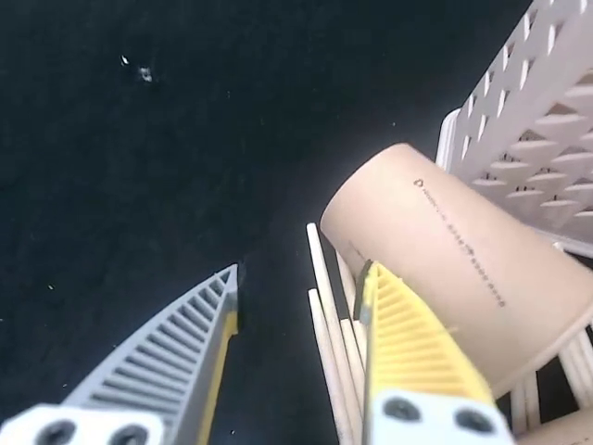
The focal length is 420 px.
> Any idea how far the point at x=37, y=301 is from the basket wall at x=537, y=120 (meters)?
Approx. 0.209 meters.
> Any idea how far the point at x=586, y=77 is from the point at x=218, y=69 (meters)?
Approx. 0.179 meters.
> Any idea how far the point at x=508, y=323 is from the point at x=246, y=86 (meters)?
Approx. 0.177 meters.
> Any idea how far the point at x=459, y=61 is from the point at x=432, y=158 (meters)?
Approx. 0.075 meters.
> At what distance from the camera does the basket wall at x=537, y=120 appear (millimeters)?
Approx. 147 millimeters.
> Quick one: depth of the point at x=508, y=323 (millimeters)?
Approx. 131 millimeters.
